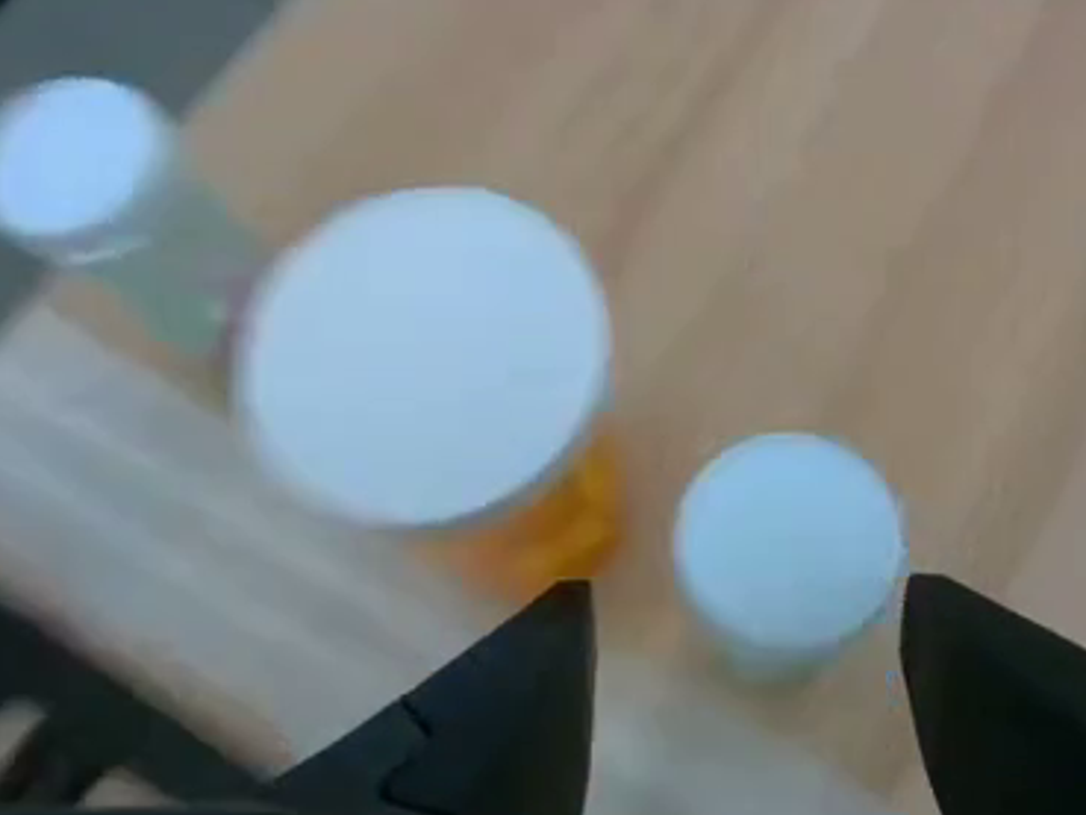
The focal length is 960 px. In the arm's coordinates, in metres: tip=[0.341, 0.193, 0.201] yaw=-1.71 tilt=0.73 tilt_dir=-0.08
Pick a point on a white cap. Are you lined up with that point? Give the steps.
White cap: pixel (425, 348)
Where the gripper would land, going straight down: (747, 625)
Offset right in the image ~ -0.037 m
Offset up in the image ~ 0.030 m
Image right, in the arm's axes = (cos(yaw), sin(yaw)) = (cos(-1.71), sin(-1.71)) = (-0.139, -0.990)
Image up, in the arm's axes = (-sin(yaw), cos(yaw)) = (0.990, -0.139)
Move = offset right * image right + offset up * image up = -0.037 * (-0.139, -0.990) + 0.030 * (0.990, -0.139) = (0.035, 0.032) m
New position = tip + move = (0.341, 0.193) + (0.035, 0.032) = (0.376, 0.225) m
Length of the move = sqrt(0.035**2 + 0.032**2) = 0.047 m
Lined up (within 0.02 m)? 0.047 >= 0.02, so no
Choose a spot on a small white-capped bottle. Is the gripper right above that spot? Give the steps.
Small white-capped bottle: pixel (77, 180)
Where the gripper would land, going straight down: (747, 625)
Offset right in the image ~ -0.091 m
Offset up in the image ~ 0.062 m
Image right, in the arm's axes = (cos(yaw), sin(yaw)) = (cos(-1.71), sin(-1.71)) = (-0.139, -0.990)
Image up, in the arm's axes = (-sin(yaw), cos(yaw)) = (0.990, -0.139)
Move = offset right * image right + offset up * image up = -0.091 * (-0.139, -0.990) + 0.062 * (0.990, -0.139) = (0.074, 0.081) m
New position = tip + move = (0.341, 0.193) + (0.074, 0.081) = (0.415, 0.274) m
Length of the move = sqrt(0.074**2 + 0.081**2) = 0.110 m
Lined up (within 0.02 m)? 0.110 >= 0.02, so no
